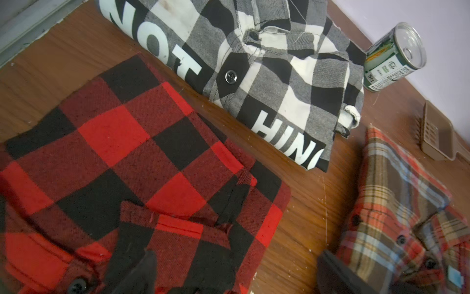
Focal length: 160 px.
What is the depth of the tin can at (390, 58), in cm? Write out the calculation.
Actual span ≈ 6.6 cm
Edges: (380, 39), (401, 78)
Apparent span = √((401 - 380)² + (78 - 39)²) = 44 px
Distance from the camera = focal length × actual span / apparent span = 160 × 6.6 / 44 = 24.0 cm
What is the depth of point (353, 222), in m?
0.210
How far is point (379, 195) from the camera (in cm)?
21.4
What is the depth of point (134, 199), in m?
0.129
